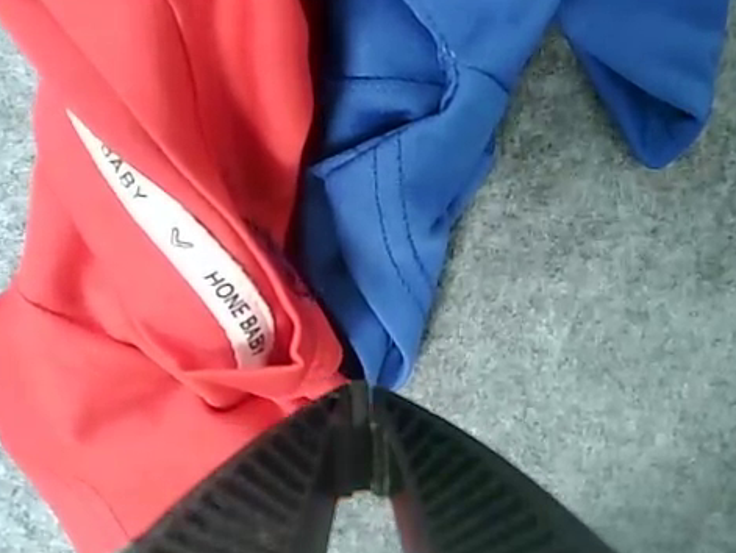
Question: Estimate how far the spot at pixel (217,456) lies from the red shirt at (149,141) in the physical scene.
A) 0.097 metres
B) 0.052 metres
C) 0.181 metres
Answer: A)

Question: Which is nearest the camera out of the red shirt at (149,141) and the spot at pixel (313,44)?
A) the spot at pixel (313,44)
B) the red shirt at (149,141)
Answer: B)

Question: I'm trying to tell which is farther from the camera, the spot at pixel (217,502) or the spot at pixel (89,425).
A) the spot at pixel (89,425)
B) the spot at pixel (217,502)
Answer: A)

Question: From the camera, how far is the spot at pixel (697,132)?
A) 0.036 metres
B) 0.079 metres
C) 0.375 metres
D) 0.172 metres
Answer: D)

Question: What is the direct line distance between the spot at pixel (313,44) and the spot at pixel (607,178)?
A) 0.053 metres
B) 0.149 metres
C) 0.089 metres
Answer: C)

